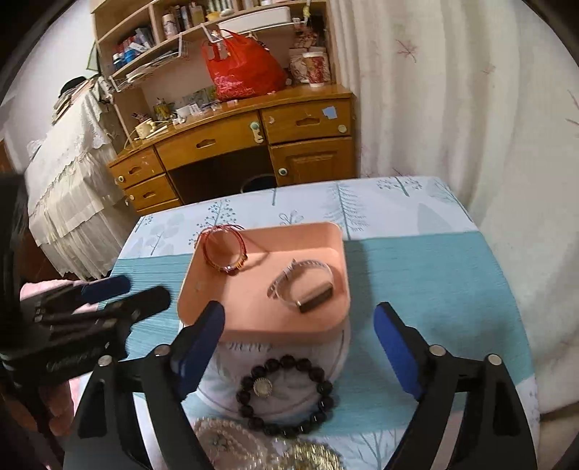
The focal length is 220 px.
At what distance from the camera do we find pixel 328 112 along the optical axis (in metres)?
0.742

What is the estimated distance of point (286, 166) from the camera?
914mm

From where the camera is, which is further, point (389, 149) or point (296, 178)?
point (296, 178)

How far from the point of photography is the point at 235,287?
0.839 feet

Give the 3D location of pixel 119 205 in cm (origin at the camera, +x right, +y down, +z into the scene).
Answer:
(-109.1, -25.7, 101.1)

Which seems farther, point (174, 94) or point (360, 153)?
point (174, 94)

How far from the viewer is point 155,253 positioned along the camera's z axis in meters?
0.325

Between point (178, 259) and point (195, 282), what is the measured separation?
9.4 cm

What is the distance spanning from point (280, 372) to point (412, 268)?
18.5cm

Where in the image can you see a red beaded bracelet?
[224,250]

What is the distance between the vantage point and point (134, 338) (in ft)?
0.724

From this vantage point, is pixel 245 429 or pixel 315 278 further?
pixel 315 278

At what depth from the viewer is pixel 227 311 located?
235 millimetres

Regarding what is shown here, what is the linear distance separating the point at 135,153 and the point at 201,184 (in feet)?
1.477

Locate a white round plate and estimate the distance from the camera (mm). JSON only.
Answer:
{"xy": [231, 362], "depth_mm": 196}

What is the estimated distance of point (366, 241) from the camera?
0.277m

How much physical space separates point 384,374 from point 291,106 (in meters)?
0.864

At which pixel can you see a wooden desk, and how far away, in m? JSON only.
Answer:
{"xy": [235, 141], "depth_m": 0.821}

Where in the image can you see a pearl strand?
[235, 441]

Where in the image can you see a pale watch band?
(301,286)

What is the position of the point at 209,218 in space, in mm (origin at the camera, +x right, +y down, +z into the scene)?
(-155, -50, 361)

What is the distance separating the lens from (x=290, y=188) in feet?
1.245

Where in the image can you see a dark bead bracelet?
(286, 396)
